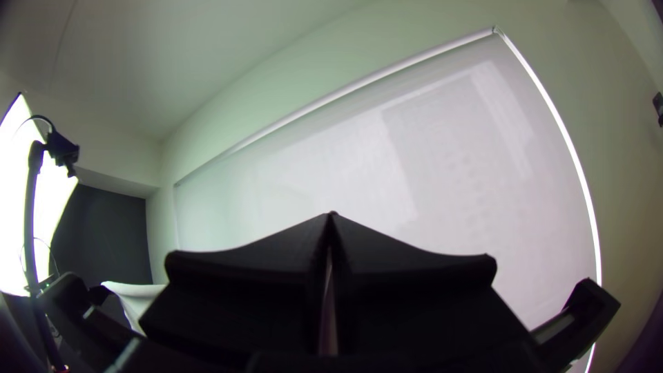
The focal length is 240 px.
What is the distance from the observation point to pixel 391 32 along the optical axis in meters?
0.715

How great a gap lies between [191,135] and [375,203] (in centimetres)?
100.3

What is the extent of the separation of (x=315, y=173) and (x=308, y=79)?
1.098ft

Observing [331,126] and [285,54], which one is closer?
[331,126]

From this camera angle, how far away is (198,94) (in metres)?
1.017

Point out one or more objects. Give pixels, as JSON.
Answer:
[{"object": "t-shirt", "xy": [141, 293]}]

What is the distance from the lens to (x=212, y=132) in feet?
3.346

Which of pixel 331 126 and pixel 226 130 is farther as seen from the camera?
pixel 226 130

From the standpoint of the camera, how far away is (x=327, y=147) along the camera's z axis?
77.3cm

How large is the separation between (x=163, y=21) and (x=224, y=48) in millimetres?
290

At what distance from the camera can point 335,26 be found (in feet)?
2.657

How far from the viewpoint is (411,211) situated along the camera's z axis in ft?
2.121

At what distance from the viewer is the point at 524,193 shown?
52.0 cm

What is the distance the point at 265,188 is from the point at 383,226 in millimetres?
445

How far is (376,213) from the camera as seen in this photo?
68.0 centimetres

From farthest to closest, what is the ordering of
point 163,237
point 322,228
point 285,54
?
1. point 163,237
2. point 285,54
3. point 322,228

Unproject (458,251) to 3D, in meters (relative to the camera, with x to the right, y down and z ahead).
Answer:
(0.368, 0.270, 0.569)

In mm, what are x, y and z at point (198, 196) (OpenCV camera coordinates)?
(-643, 190, 1023)
